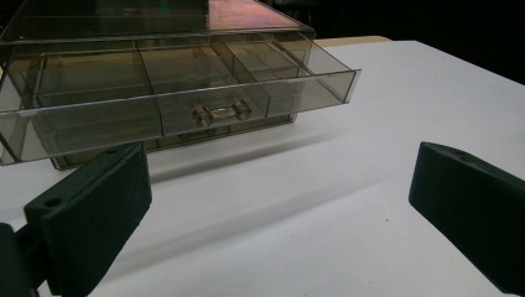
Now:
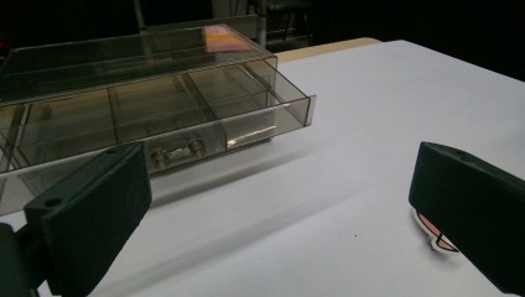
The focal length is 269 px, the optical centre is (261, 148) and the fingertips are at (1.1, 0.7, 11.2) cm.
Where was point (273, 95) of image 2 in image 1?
[305, 71]
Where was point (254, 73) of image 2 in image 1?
[283, 48]
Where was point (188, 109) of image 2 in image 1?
[220, 75]
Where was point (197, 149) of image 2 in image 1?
[241, 110]
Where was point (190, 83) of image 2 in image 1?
[220, 48]
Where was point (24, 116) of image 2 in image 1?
[41, 63]
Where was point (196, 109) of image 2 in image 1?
[228, 75]
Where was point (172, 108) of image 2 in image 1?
[203, 72]
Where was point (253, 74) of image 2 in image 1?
[282, 49]
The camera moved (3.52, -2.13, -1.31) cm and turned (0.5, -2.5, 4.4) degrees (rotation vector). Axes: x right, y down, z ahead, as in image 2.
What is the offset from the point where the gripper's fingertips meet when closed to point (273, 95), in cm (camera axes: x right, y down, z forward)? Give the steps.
Same point in image 1: (305, 71)
Lens distortion: small
With the camera's turn undone = (305, 71) rotated by (-0.5, 2.5, -4.4) degrees = (311, 69)
Disparity in x = 311 - 273 = 38 px
Pixels from centre = 311 - 261 = 50 px
Depth = (focal length * move right - pixels from centre * move ahead) / disparity = (269 * 3.52 - 50 * (-1.31)) / 38 = (946.88 - (-65.5)) / 38 = 1012.38 / 38 = 26.6 cm
Right of the camera = (x - centre x) * depth / focal length = (273 - 261) * 26.6 / 269 = 1.2 cm
Down from the camera = (y - centre y) * depth / focal length = (95 - 148) * 26.6 / 269 = -5.2 cm
From the fingertips = (right, down, depth) - fingertips = (1.2, -5.2, 26.6) - (1.1, 0.7, 11.2) = (0.1, -5.9, 15.4) cm
Is that point where the fingertips would close? no
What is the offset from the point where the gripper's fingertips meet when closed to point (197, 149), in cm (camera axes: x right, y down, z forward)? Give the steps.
Same point in image 1: (241, 110)
Lens distortion: small
With the camera's turn undone = (241, 110) rotated by (-0.5, 2.5, -4.4) degrees = (250, 114)
Disparity in x = 250 - 197 = 53 px
Pixels from centre = 250 - 261 = -11 px
Depth = (focal length * move right - pixels from centre * move ahead) / disparity = (269 * 3.52 - (-11) * (-1.31)) / 53 = (946.88 - 14.41) / 53 = 932.47 / 53 = 17.6 cm
Right of the camera = (x - centre x) * depth / focal length = (197 - 261) * 17.6 / 269 = -4.2 cm
Down from the camera = (y - centre y) * depth / focal length = (149 - 148) * 17.6 / 269 = 0.1 cm
From the fingertips = (right, down, depth) - fingertips = (-4.2, 0.1, 17.6) - (1.1, 0.7, 11.2) = (-5.3, -0.6, 6.4) cm
Is that point where the fingertips would close? no
